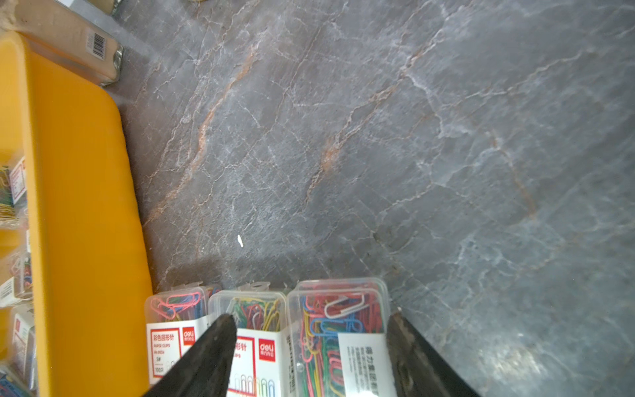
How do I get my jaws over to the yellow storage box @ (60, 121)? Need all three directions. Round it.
18 cm to the left, 6 cm up and 10 cm forward
